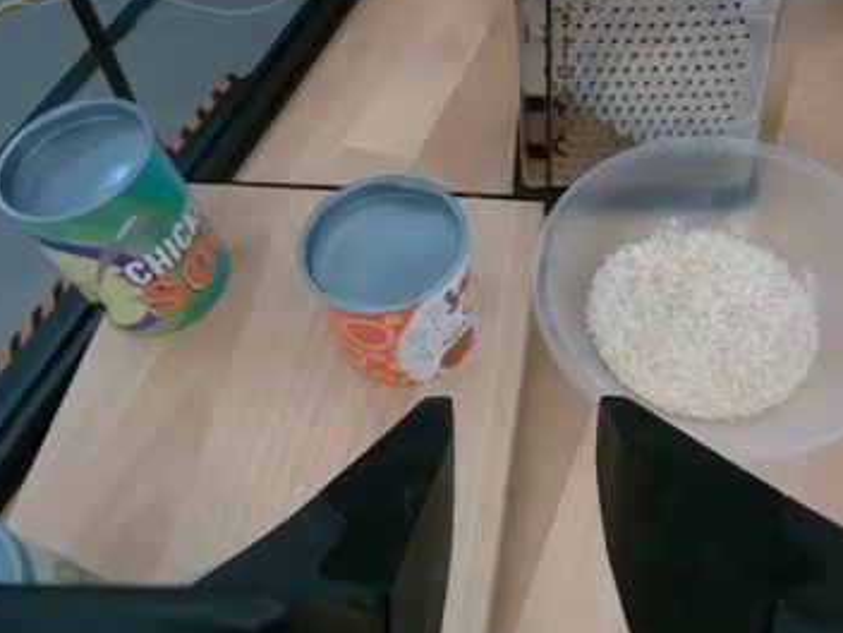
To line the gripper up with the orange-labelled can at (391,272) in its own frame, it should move 3.3cm left and 3.8cm down.
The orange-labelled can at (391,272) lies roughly 18.7cm from the fingertips.
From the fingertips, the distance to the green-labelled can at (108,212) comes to 22.9cm.
